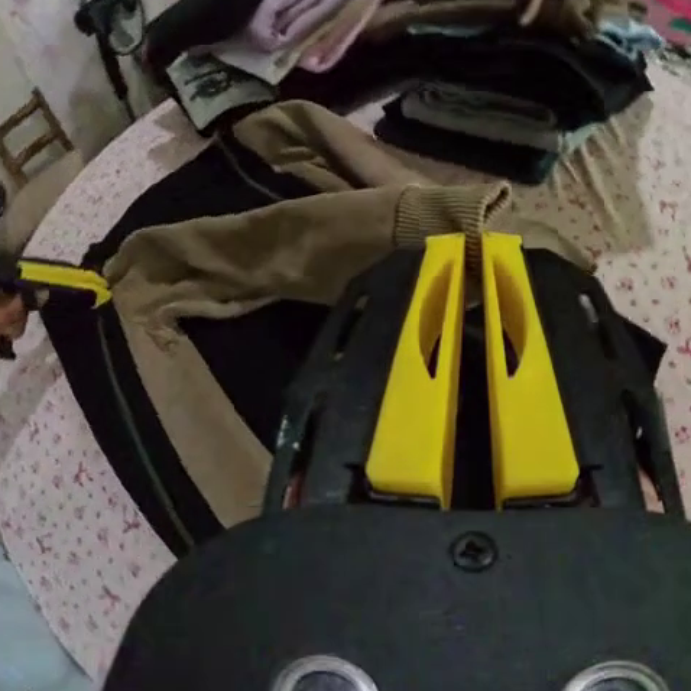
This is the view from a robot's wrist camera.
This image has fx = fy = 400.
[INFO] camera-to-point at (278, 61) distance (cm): 49.8
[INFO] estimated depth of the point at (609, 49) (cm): 23.8
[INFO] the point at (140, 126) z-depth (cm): 79.1
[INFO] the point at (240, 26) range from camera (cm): 44.3
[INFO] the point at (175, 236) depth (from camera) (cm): 43.3
